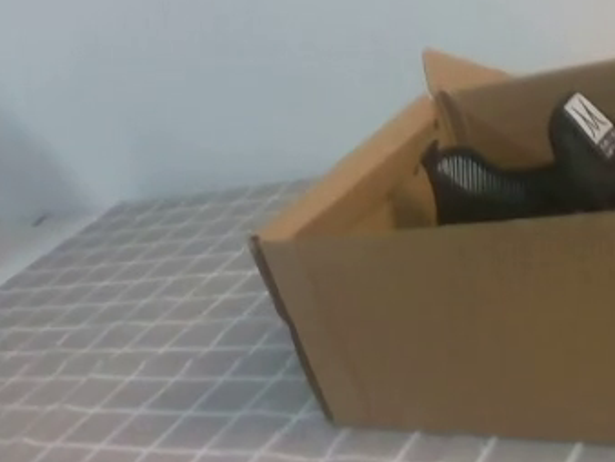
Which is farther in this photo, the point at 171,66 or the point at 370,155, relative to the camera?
the point at 171,66

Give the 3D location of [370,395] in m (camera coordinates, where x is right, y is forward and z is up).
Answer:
(0.035, 0.606, -0.091)

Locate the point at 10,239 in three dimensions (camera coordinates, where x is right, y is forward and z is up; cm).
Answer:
(-35.6, 133.1, -0.9)

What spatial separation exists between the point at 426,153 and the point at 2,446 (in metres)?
0.36

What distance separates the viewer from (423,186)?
0.71 m

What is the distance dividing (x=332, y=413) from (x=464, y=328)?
128mm

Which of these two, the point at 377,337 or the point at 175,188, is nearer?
the point at 377,337

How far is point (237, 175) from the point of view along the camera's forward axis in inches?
45.71

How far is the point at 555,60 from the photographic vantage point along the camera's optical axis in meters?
0.90

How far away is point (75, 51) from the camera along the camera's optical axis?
1.20 meters

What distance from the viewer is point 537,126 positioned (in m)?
0.70

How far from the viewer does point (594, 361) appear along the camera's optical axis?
504 millimetres

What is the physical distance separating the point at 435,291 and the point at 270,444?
0.553 feet

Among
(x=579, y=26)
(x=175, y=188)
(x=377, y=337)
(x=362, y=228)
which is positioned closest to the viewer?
(x=377, y=337)

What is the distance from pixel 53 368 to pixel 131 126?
15.52 inches

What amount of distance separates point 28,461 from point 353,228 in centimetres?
28.0

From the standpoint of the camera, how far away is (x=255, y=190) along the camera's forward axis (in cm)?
113.1

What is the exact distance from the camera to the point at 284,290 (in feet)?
1.97

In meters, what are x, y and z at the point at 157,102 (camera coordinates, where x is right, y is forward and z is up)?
(-0.161, 1.172, 0.138)

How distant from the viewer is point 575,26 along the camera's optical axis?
2.851 ft

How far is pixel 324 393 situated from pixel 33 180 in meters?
0.82

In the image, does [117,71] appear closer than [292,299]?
No

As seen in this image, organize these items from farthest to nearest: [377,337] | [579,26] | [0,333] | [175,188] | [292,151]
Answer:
[175,188] > [292,151] > [0,333] > [579,26] > [377,337]
